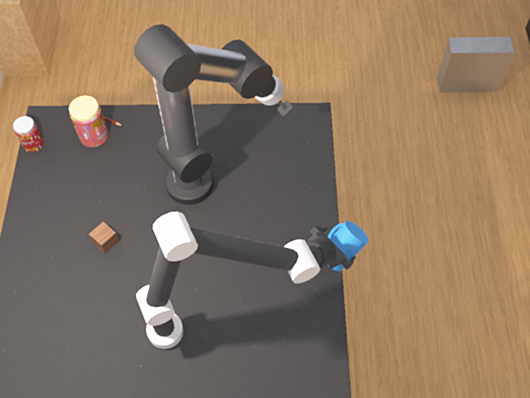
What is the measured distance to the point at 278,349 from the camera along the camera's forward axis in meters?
1.754

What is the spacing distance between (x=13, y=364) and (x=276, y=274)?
70.3 centimetres

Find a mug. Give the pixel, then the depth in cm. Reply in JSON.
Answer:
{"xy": [348, 240], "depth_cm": 176.3}

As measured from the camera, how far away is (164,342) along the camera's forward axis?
5.675 feet

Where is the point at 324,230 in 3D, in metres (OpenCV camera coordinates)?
(0.153, 0.080, 1.797)

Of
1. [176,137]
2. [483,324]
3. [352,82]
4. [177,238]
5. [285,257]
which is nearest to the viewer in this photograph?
[177,238]

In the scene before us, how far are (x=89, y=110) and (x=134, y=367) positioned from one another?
732mm

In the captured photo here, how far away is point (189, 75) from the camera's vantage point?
1556mm

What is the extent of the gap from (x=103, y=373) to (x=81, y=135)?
0.702m

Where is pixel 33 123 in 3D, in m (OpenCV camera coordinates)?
(-0.667, -0.218, 2.004)

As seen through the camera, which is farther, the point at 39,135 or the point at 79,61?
the point at 79,61

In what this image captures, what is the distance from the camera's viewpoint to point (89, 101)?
1988 millimetres

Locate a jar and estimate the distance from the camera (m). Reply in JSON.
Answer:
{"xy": [28, 134], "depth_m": 2.002}

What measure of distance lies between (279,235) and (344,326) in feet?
1.018

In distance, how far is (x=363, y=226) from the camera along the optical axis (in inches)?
117.67

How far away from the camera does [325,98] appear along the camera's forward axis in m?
3.353

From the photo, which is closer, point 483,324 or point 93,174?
point 93,174

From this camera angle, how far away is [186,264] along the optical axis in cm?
187.9

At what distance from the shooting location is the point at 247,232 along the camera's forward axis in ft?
6.321
